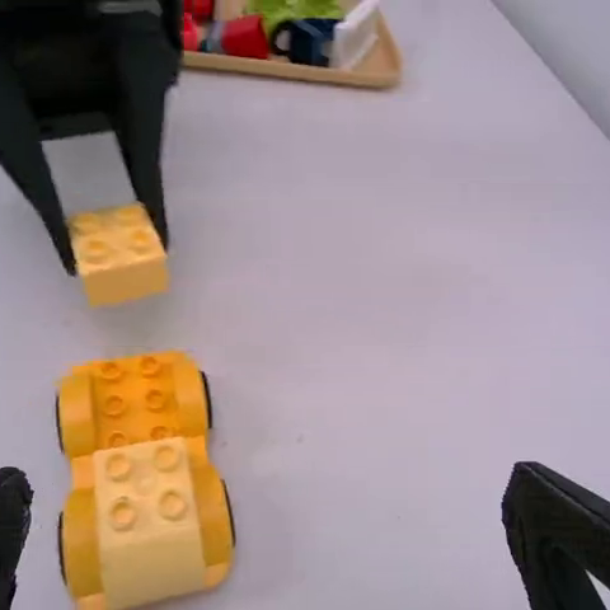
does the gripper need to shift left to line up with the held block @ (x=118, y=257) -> Yes.
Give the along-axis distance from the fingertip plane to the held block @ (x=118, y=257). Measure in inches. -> 4.0 inches.
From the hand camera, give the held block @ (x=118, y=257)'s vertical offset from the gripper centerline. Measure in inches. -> Up by 0.4 inches.
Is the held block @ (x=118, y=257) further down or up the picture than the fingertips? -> Up.
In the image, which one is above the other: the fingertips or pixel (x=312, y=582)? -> The fingertips.
